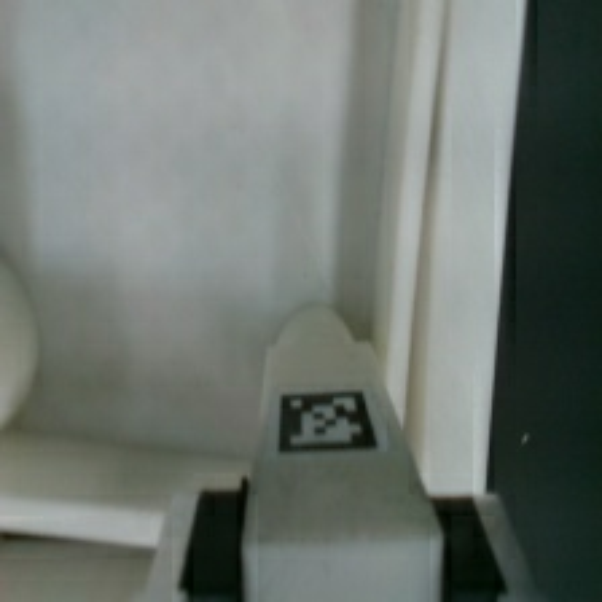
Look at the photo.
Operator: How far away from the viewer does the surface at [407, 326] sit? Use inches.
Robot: Around 4.9 inches.
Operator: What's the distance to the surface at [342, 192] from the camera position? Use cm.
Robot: About 14.5 centimetres from the camera.
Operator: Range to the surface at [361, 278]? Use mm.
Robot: The surface at [361, 278] sits about 148 millimetres away.
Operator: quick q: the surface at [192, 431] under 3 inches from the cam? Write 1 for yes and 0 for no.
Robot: 0
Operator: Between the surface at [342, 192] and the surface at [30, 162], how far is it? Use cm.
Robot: Best guess: 10.3 centimetres.
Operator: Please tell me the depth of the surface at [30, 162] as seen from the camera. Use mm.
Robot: Its depth is about 140 millimetres.
